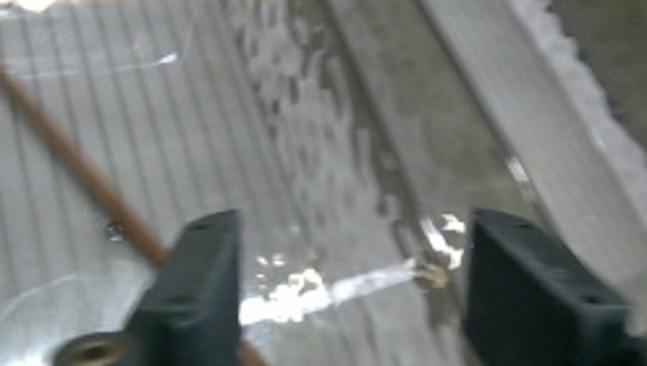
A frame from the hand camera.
Comparing the surface at column 108, row 304 and the surface at column 32, row 1, the smaller distance from the camera belongs to the surface at column 108, row 304.
distance from the surface at column 32, row 1 to the surface at column 203, row 79 is roughly 7.8 cm
From the lens, the thin brown chopstick at column 37, row 124 is about 21.5 cm away.
Along the camera's viewing axis, the surface at column 113, row 27 is 24.8 cm out.
The camera depth at the surface at column 368, row 176 is 18.8 cm.
From where the picture was taken, the surface at column 203, row 79 is about 25.2 cm away.
The distance between the lens and the surface at column 399, row 95 is 23.2 cm.
The depth of the surface at column 339, row 184 is 20.4 cm.
